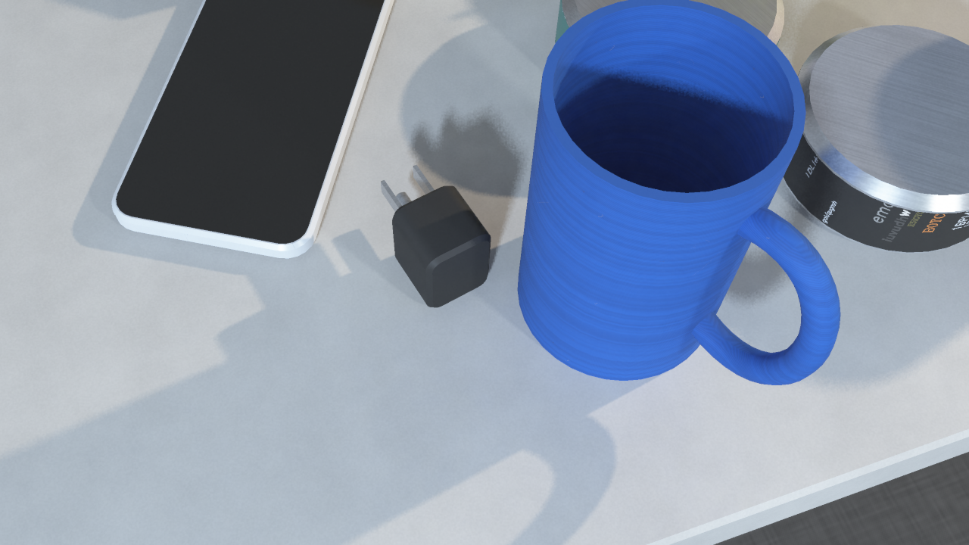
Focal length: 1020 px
Pick the farther one: the mug at (652, 250) or the can at (886, 138).

can

I want to know how far the charger at (438, 241) is from the camera. [m]

0.328

Can you tell if point (347, 110) is closer to the camera than point (453, 432)?

nope

Range to point (892, 214), in m?

0.348

More than 0.2 meters between the camera and point (695, 141)?

yep

